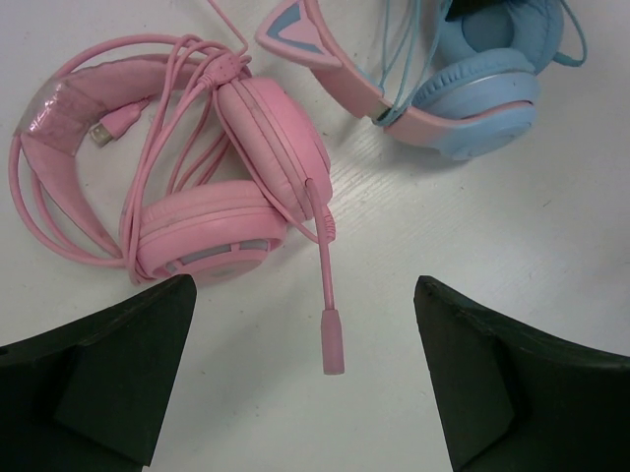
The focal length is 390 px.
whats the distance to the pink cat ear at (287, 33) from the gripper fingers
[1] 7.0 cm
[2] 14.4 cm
2
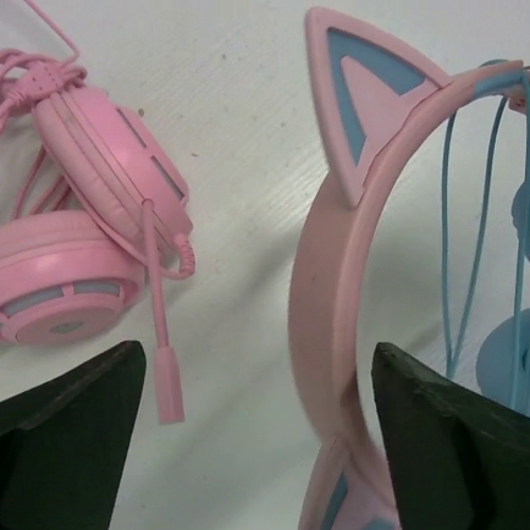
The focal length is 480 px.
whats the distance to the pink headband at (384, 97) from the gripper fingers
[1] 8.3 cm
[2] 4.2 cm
1
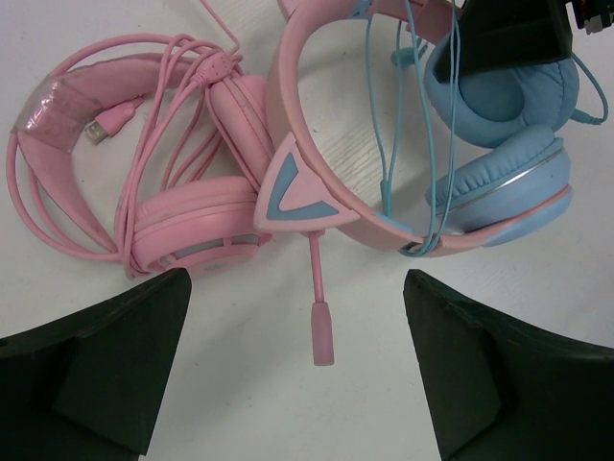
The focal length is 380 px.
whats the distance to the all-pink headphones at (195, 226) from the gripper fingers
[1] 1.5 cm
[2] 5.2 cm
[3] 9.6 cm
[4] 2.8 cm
3
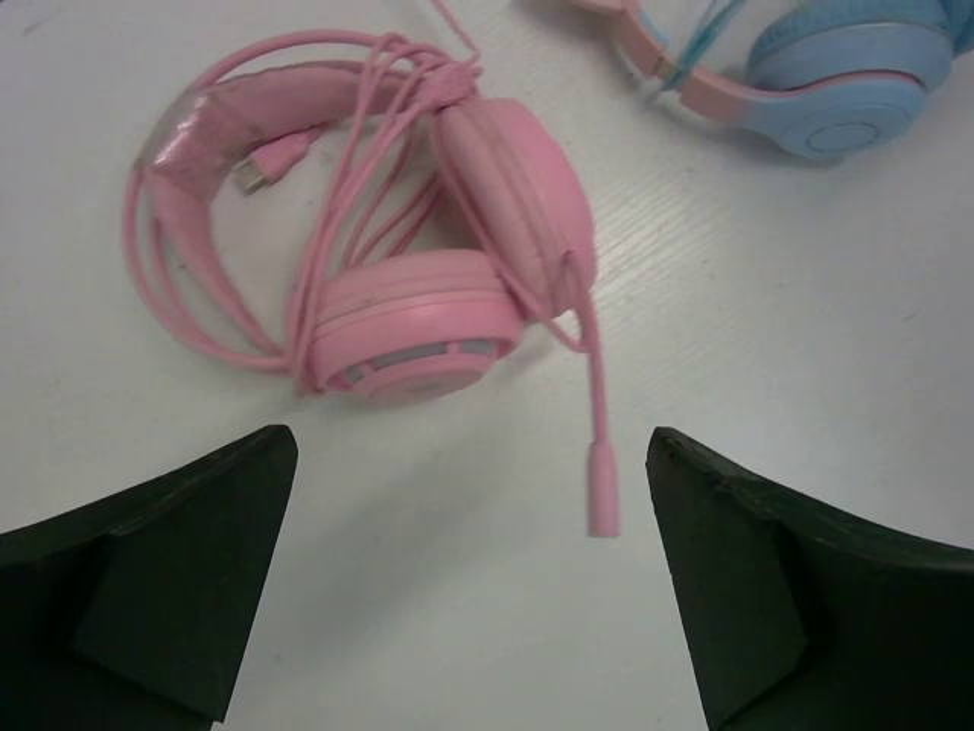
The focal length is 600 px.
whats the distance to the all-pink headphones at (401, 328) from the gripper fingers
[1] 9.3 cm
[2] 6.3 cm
1
